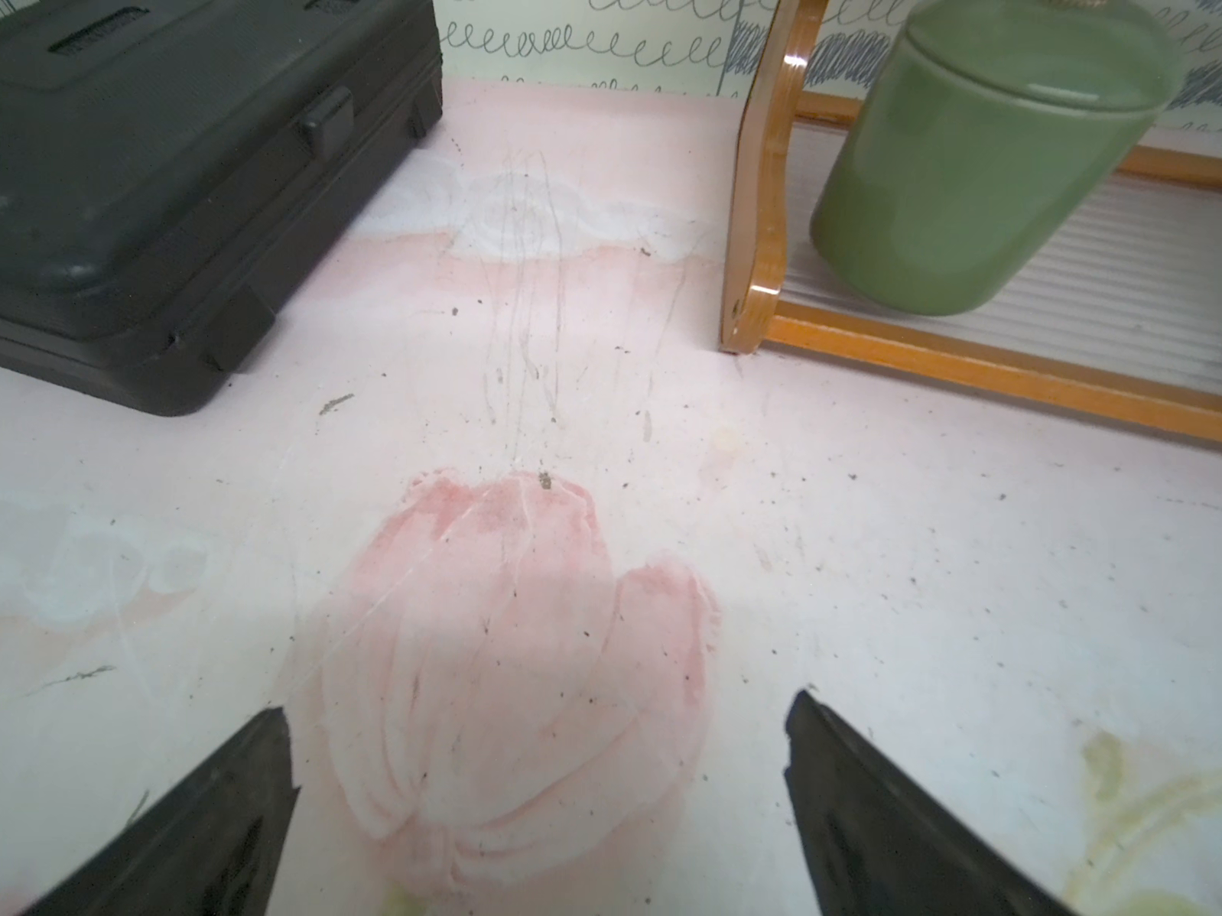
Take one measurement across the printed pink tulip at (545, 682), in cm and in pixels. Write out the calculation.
True size ≈ 10.5 cm
Opposite edges: (322, 685), (707, 681)
Size in the image = √((707 − 322)² + (685 − 681)²) = 385 px
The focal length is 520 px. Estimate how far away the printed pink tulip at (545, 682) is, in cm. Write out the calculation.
Distance from the camera = focal length × true size / size in the image = 520 × 10.5 / 385 = 14.2 cm
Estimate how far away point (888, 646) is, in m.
0.15
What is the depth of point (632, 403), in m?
0.19
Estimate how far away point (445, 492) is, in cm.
17.1
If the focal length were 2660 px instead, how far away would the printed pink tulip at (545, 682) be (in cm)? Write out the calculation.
Distance from the camera = focal length × true size / size in the image = 2660 × 10.5 / 385 = 72.5 cm
